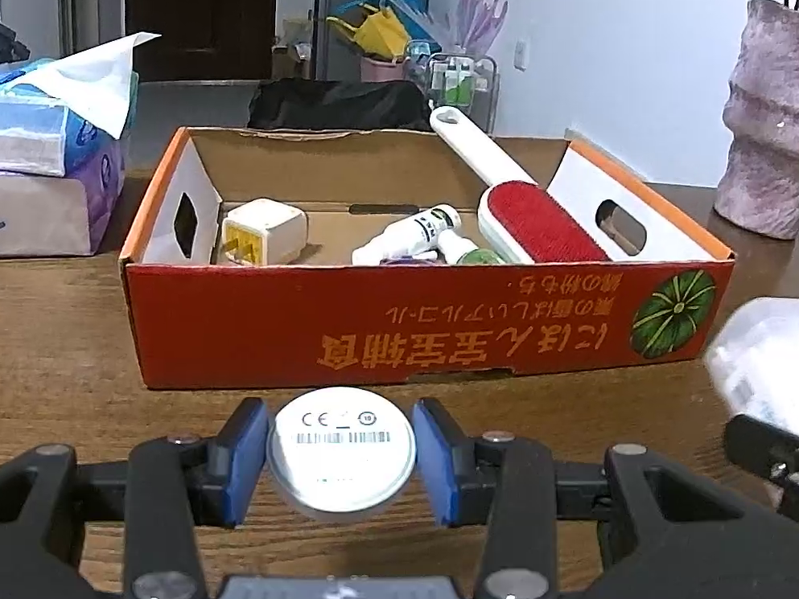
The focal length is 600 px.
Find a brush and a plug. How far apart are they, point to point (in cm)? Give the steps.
Brush: at (516, 203), depth ≈ 38.5 cm
Plug: at (264, 233), depth ≈ 37.9 cm
Offset in the image plane ≈ 16.5 cm
Depth offset = 38.5 - 37.9 = 0.6 cm
Straight-line distance = √(offset in the image plane² + depth offset²) = √(16.5² + 0.6²) = 16.5 cm
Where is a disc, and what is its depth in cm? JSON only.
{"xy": [343, 458], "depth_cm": 12.8}
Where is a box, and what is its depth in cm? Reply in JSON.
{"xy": [427, 332], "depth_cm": 28.4}
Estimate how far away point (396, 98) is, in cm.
152.9
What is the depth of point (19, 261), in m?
0.390
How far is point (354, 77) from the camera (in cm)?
285.5
